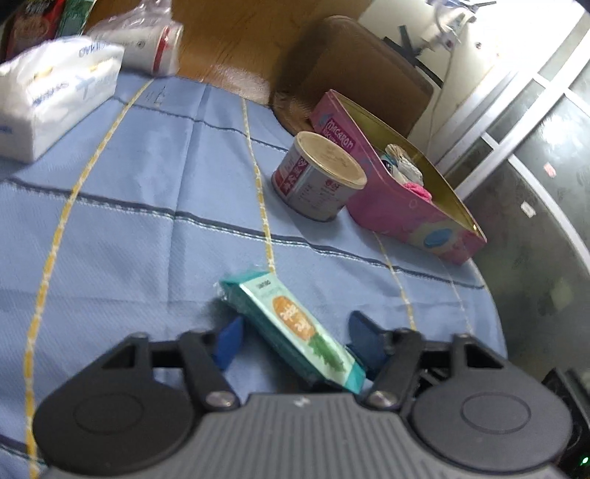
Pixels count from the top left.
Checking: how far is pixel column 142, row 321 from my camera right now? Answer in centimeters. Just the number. 12.3
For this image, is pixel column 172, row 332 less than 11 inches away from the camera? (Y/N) Y.
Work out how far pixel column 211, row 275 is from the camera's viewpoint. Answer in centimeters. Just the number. 16.3
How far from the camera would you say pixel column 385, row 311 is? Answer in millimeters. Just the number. 237
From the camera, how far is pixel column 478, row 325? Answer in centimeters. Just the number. 34.2
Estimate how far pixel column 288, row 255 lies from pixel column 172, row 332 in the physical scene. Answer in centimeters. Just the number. 10.9
